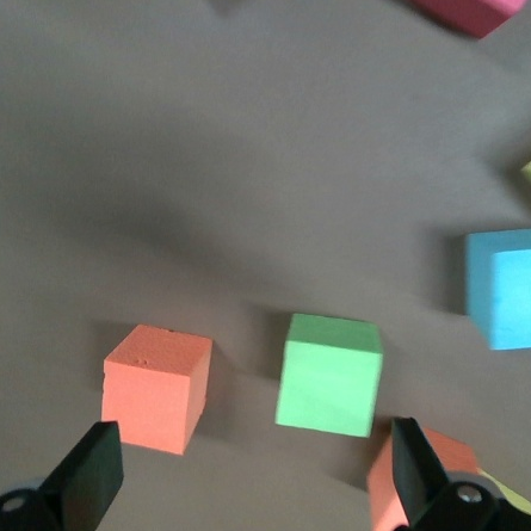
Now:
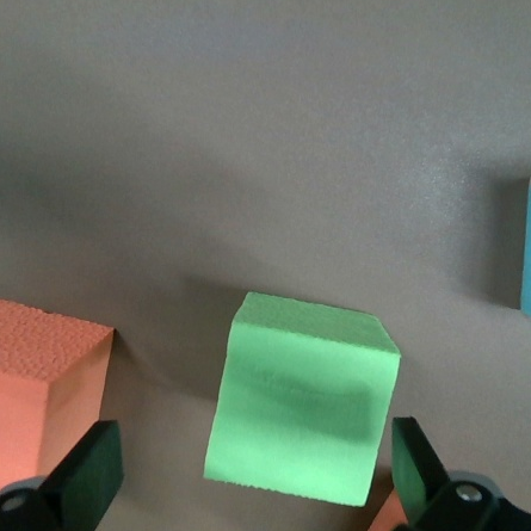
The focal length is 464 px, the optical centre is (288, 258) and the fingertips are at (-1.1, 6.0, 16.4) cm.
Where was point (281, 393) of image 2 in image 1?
[317, 378]
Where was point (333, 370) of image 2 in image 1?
[345, 365]
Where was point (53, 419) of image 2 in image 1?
[191, 397]
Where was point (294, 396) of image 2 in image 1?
[324, 379]
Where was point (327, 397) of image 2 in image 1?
[343, 379]
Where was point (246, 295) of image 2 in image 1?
[292, 317]
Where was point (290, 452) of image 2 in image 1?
[323, 410]
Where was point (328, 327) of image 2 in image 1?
[343, 338]
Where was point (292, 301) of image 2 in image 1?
[321, 318]
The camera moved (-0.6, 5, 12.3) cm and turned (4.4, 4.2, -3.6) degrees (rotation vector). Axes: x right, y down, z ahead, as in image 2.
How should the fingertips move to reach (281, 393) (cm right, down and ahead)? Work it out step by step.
Same point in image 1: (317, 378)
Lens distortion: small
Corrected for the turn = (317, 378) rotated by (-4.4, -4.2, 3.6) degrees = (274, 417)
Parallax in y = 417 - 393 = 24 px
Pixels from centre = 417 - 258 = 159 px
Depth = (focal length * move down - pixels from centre * move ahead) / parallax = (464 * 5 - 159 * 12.3) / 24 = (2320 - 1955.7) / 24 = 364.3 / 24 = 15.2 cm
Right of the camera = (x - centre x) * depth / focal length = (281 - 288) * 15.2 / 464 = -0.2 cm
Down from the camera = (y - centre y) * depth / focal length = (393 - 258) * 15.2 / 464 = 4.4 cm
From the fingertips = (right, down, depth) - fingertips = (-0.2, 4.4, 15.2) - (-1.1, 6.0, 16.4) = (0.9, -1.6, -1.2) cm
Between the fingers? maybe
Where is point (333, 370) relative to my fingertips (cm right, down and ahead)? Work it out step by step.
Same point in image 1: (345, 365)
Lens distortion: small
Corrected for the turn = (345, 365) rotated by (-4.4, -4.2, 3.6) degrees = (304, 405)
Parallax in y = 405 - 370 = 35 px
Pixels from centre = 405 - 258 = 147 px
Depth = (focal length * move down - pixels from centre * move ahead) / parallax = (464 * 5 - 147 * 12.3) / 35 = (2320 - 1808.1) / 35 = 511.9 / 35 = 14.6 cm
Right of the camera = (x - centre x) * depth / focal length = (333 - 288) * 14.6 / 464 = 1.4 cm
Down from the camera = (y - centre y) * depth / focal length = (370 - 258) * 14.6 / 464 = 3.5 cm
From the fingertips = (right, down, depth) - fingertips = (1.4, 3.5, 14.6) - (-1.1, 6.0, 16.4) = (2.5, -2.5, -1.8) cm
Between the fingers? no
